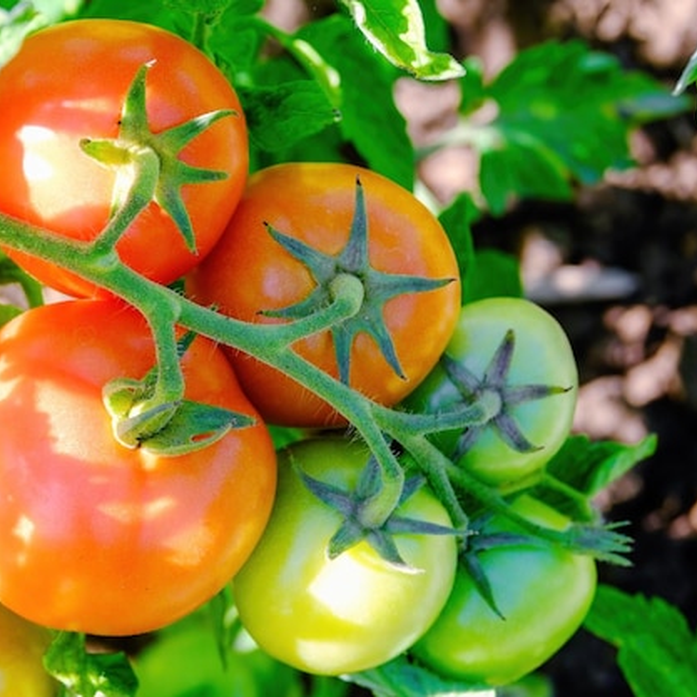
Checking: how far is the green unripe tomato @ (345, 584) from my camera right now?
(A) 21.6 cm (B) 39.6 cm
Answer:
(B)
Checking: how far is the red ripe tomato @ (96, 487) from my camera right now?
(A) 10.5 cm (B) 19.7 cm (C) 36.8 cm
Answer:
(C)
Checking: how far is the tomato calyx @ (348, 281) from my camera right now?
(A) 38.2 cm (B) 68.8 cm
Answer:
(A)
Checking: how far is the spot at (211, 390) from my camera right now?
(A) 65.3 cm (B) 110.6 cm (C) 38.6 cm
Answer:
(C)
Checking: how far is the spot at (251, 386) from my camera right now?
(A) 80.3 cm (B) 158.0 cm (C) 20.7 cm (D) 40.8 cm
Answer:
(D)
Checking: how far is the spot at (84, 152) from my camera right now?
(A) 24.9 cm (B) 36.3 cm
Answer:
(B)
